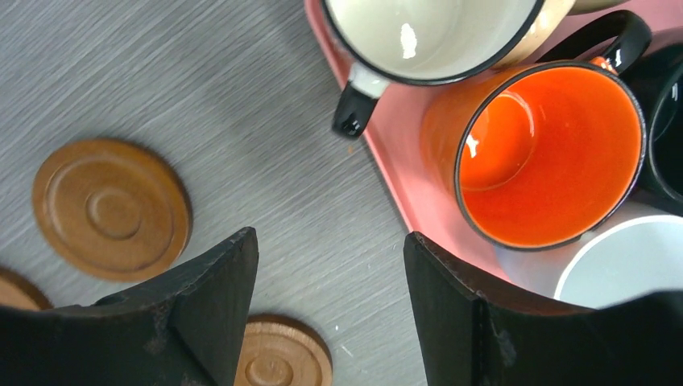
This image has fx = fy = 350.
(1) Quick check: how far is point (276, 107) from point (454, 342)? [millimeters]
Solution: 189 mm
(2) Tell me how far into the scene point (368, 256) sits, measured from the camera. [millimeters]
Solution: 269 mm
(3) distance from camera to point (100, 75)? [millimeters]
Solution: 228 mm
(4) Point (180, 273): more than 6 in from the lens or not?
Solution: no
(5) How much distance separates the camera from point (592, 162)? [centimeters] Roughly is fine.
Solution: 18 cm
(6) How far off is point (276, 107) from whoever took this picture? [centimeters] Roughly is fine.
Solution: 23 cm
